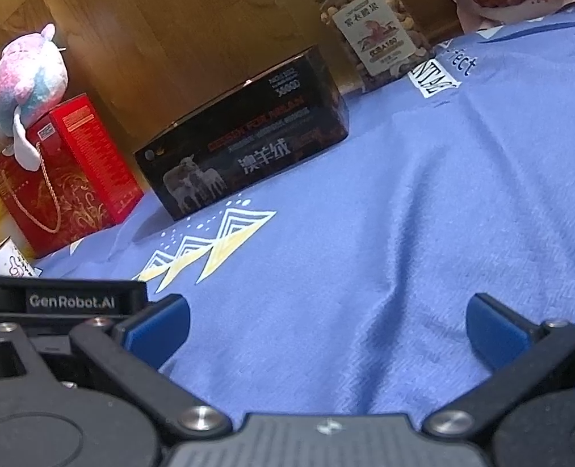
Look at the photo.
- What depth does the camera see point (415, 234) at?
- 0.194 meters
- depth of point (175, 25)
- 0.535 meters
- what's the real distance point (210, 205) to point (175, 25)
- 0.323 meters
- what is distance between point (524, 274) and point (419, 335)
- 0.047 meters
